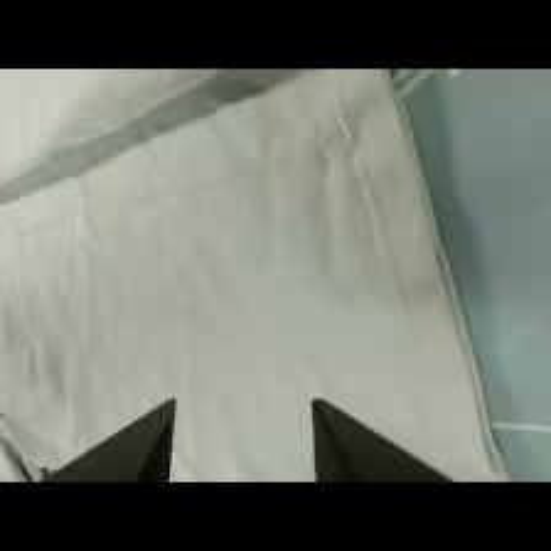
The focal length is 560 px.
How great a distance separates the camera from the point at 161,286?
11.91 inches

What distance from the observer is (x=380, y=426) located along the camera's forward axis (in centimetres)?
23.0

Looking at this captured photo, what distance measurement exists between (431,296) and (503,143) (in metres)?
0.054

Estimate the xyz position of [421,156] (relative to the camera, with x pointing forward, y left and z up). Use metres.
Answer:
(0.181, -0.059, 0.048)

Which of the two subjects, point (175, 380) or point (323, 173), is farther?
point (175, 380)

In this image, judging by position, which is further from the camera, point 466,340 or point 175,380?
point 175,380

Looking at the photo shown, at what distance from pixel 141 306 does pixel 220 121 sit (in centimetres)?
12.5

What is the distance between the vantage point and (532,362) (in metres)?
0.179

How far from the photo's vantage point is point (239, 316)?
0.877 feet

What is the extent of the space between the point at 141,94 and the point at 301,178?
0.097 metres

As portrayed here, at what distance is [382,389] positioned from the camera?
0.223 meters

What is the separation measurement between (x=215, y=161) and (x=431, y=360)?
0.401 ft

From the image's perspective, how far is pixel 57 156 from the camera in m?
0.329

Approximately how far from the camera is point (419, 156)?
18.2 cm

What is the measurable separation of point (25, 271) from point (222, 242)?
0.208 meters

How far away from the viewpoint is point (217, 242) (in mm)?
261

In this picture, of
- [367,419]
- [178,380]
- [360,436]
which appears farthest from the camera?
[178,380]

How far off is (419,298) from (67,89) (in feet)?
0.711

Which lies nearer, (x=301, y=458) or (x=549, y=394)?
(x=549, y=394)

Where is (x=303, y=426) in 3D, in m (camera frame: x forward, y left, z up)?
(0.262, -0.030, -0.056)

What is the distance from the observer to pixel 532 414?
185 millimetres

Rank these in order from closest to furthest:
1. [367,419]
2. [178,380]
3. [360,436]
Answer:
1. [360,436]
2. [367,419]
3. [178,380]

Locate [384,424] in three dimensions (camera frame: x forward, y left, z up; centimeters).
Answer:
(22.8, -5.9, -4.8)
